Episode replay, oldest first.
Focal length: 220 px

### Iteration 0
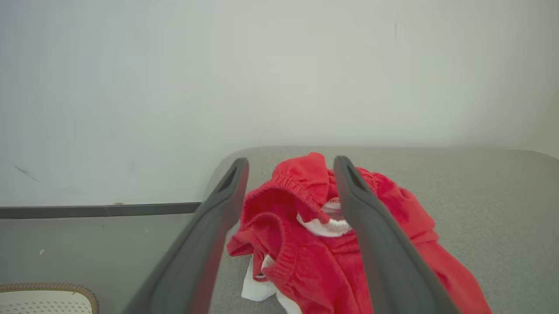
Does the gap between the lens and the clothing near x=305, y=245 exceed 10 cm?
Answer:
Yes.
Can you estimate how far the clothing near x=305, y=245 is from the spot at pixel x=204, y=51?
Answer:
38.4 cm.

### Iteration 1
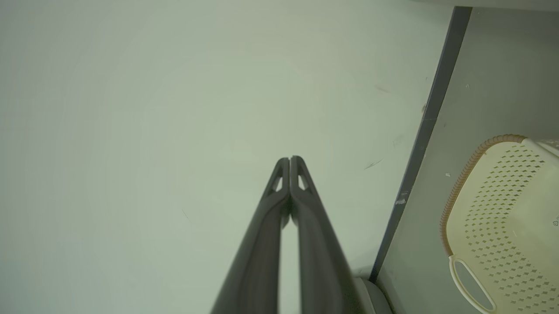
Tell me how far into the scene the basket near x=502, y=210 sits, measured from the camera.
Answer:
39.5 cm.
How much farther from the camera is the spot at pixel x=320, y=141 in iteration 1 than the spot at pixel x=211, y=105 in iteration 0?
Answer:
14.5 cm.
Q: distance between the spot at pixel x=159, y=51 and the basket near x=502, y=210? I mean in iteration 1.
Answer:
74.7 cm.
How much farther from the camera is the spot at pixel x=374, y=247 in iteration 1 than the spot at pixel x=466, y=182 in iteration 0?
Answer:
62.0 cm.
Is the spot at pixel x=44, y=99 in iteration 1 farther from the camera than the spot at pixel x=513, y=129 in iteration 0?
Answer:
No.
